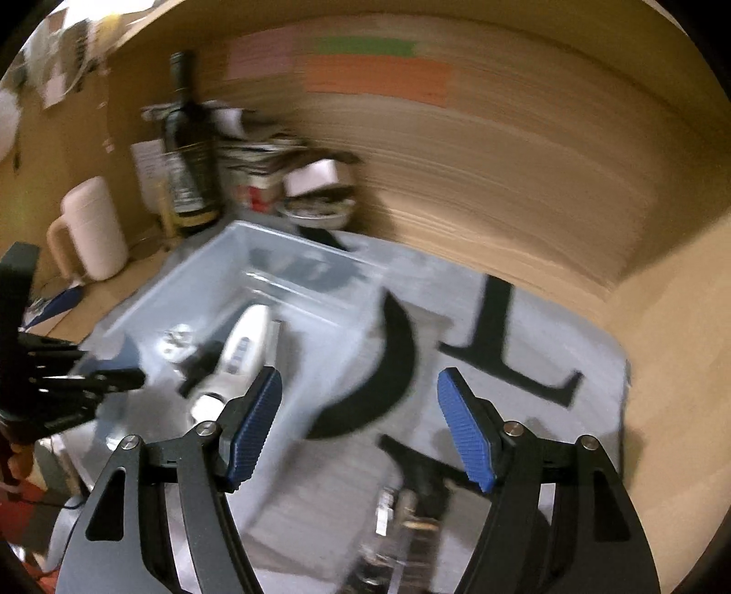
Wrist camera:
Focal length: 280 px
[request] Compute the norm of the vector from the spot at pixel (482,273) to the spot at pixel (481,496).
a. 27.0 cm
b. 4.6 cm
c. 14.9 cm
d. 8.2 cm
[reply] a
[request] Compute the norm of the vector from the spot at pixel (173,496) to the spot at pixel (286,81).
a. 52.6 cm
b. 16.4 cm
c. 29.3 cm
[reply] a
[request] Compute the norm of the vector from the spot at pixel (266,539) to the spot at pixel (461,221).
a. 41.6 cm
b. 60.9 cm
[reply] a
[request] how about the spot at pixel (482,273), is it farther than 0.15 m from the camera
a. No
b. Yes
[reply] b
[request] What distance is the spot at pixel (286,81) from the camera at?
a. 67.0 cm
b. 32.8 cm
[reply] b
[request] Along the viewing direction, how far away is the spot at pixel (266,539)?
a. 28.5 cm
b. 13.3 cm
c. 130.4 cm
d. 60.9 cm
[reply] b
